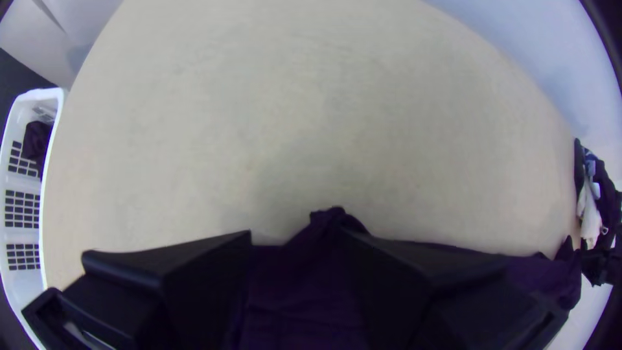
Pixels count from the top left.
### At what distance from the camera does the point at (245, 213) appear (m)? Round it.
Approximately 0.15 metres.

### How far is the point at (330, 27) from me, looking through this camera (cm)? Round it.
It's 17 centimetres away.

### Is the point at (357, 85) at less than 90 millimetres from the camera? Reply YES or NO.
NO.

